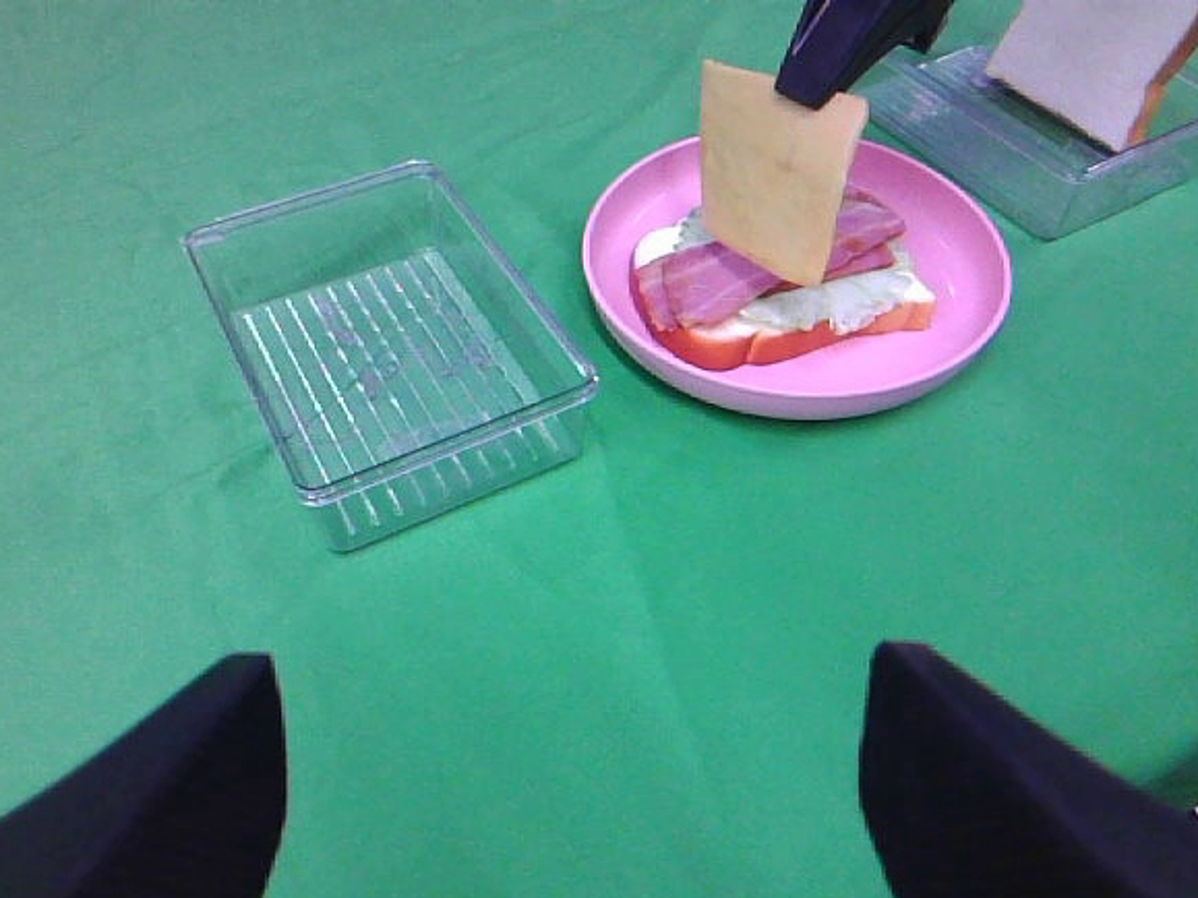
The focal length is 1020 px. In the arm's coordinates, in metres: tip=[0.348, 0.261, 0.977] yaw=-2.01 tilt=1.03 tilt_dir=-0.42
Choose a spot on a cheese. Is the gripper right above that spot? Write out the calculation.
Cheese: pixel (776, 156)
Going straight down, the gripper lands: below the picture
Error right in the picture ≈ 0.088 m
Error up in the picture ≈ 0.323 m
Picture right, in the arm's axes = (cos(yaw), sin(yaw)) = (cos(-2.01), sin(-2.01)) = (-0.425, -0.905)
Picture up, in the arm's axes = (-sin(yaw), cos(yaw)) = (0.905, -0.425)
Move = error right · picture right + error up · picture up = 0.088 · (-0.425, -0.905) + 0.323 · (0.905, -0.425) = (0.255, -0.217) m
Target = tip + move = (0.348, 0.261) + (0.255, -0.217) = (0.603, 0.044) m
Distance to move = √(0.255² + (-0.217)²) = 0.335 m
Lined up (within 0.02 m)? 0.335 ≥ 0.02, so no
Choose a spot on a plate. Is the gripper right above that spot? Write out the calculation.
Plate: pixel (855, 377)
Going straight down, the gripper lands: below the picture
Error right in the picture ≈ 0.137 m
Error up in the picture ≈ 0.284 m
Picture right, in the arm's axes = (cos(yaw), sin(yaw)) = (cos(-2.01), sin(-2.01)) = (-0.425, -0.905)
Picture up, in the arm's axes = (-sin(yaw), cos(yaw)) = (0.905, -0.425)
Move = error right · picture right + error up · picture up = 0.137 · (-0.425, -0.905) + 0.284 · (0.905, -0.425) = (0.199, -0.245) m
Target = tip + move = (0.348, 0.261) + (0.199, -0.245) = (0.547, 0.016) m
Distance to move = √(0.199² + (-0.245)²) = 0.316 m
Lined up (within 0.02 m)? 0.316 ≥ 0.02, so no
